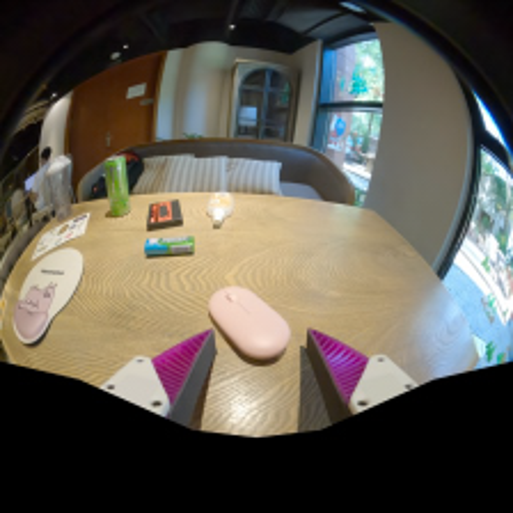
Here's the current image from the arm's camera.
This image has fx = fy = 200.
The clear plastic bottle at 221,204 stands 2.4 centimetres high.
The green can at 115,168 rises 14.4 centimetres from the table.
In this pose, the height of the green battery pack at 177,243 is 2.2 centimetres.
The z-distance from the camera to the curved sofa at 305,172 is 133.7 centimetres.
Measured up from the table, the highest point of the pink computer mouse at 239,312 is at 1.9 centimetres.
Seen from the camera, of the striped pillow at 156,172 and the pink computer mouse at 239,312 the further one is the striped pillow.
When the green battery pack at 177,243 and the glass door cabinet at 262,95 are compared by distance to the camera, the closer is the green battery pack.
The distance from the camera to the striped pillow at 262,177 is 113.9 centimetres.
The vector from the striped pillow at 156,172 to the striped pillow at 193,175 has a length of 30.5 centimetres.
